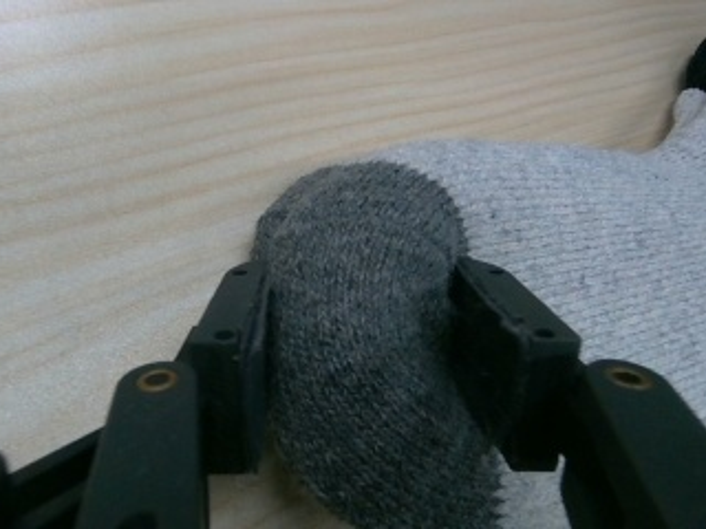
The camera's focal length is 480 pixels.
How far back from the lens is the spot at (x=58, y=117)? Around 0.111 meters.
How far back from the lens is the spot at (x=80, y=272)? Around 0.099 meters.
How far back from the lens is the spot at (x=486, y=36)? Around 0.200 meters.
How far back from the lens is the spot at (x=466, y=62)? Around 0.186 meters.
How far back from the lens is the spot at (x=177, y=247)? Around 0.110 meters.
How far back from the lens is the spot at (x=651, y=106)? Around 0.230 meters.
